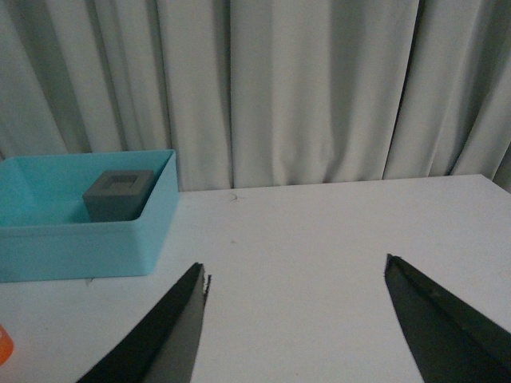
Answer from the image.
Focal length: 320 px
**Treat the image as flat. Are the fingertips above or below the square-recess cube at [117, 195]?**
below

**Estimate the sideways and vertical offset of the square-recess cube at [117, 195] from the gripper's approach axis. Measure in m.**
0.222 meters left / 0.176 meters down

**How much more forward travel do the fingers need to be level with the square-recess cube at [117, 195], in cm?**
34.6 centimeters

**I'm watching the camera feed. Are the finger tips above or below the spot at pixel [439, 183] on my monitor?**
below

